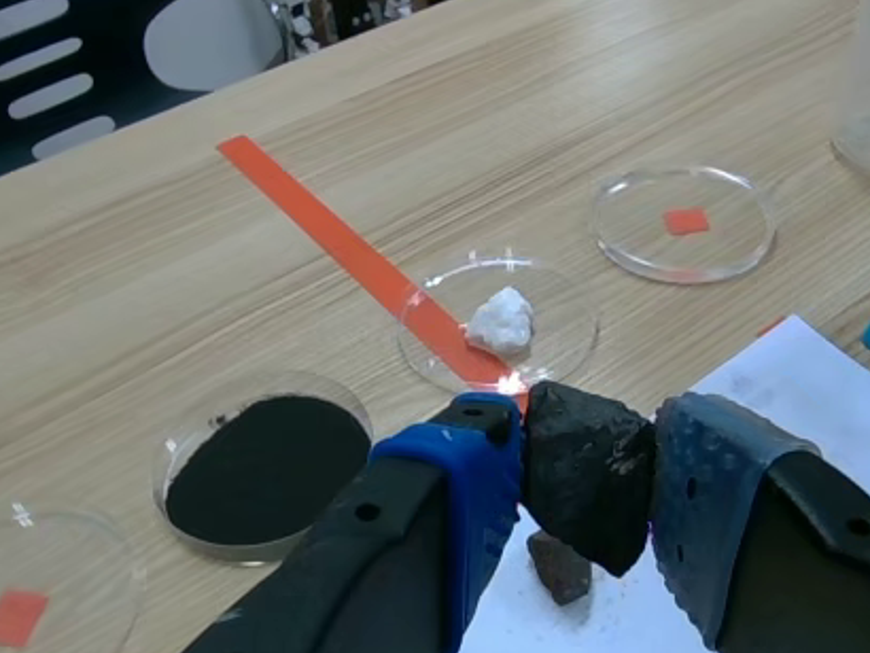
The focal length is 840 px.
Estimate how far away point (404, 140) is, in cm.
48.4
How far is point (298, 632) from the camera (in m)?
0.08
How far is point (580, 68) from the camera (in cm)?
52.8
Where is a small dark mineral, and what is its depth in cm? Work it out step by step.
Pixel: (586, 450)
Edges: (579, 555), (595, 397)
Size in the image = √((595 − 579)² + (555 − 397)²) = 159 px
Actual size ≈ 2.7 cm
Distance from the camera = focal length × actual size / size in the image = 840 × 2.7 / 159 = 14.3 cm
